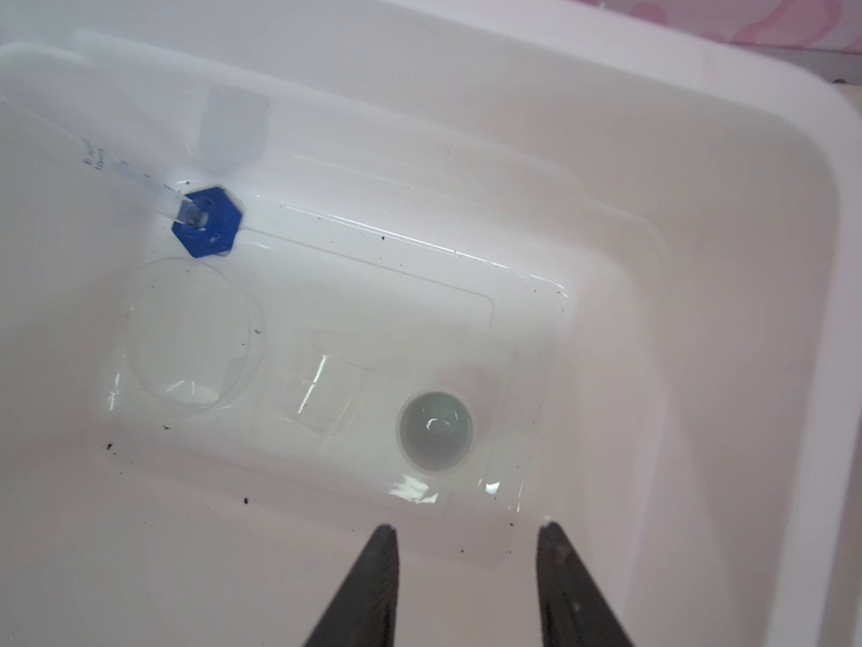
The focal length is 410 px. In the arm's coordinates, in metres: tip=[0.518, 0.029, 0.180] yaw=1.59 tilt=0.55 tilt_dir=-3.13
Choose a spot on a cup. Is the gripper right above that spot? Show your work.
Cup: at (434, 430)
Spot straight below the gripper: (458, 422)
Error right in the image ≈ -0.015 m
Error up in the image ≈ -0.005 m
Image right, in the arm's axes = (cos(yaw), sin(yaw)) = (cos(1.59), sin(1.59)) = (-0.019, 1.000)
Image up, in the arm's axes = (-sin(yaw), cos(yaw)) = (-1.000, -0.019)
Move = error right × image right + error up × image up = -0.015 × (-0.019, 1.000) + (-0.005) × (-1.000, -0.019) = (0.005, -0.015) m
Goal = tip + move = (0.518, 0.029) + (0.005, -0.015) = (0.523, 0.014) m
Length of the move = √(0.005² + (-0.015)²) = 0.016 m
Lined up (within 0.02 m)? 0.016 < 0.02, so yes
